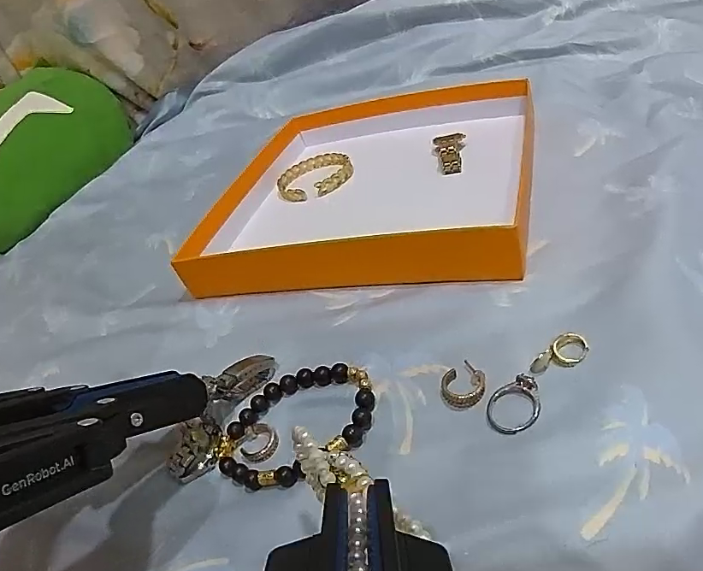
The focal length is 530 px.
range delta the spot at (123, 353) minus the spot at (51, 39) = -36.8 centimeters
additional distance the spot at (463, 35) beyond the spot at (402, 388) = 28.9 centimeters
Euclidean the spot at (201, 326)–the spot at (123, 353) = 6.0 centimeters
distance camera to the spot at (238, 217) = 37.9 centimeters
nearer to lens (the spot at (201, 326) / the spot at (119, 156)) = the spot at (201, 326)
